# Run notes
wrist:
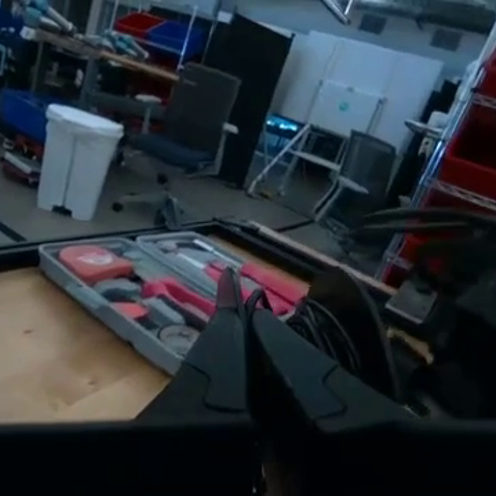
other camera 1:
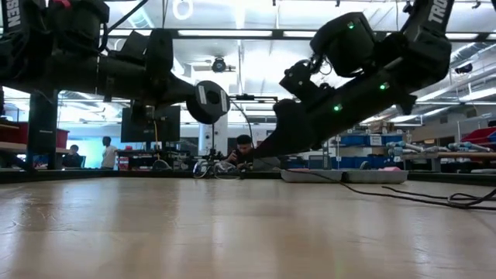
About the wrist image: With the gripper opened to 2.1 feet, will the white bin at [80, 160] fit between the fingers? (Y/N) Y
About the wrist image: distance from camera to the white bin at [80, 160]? Roughly 8 feet from the viewpoint.
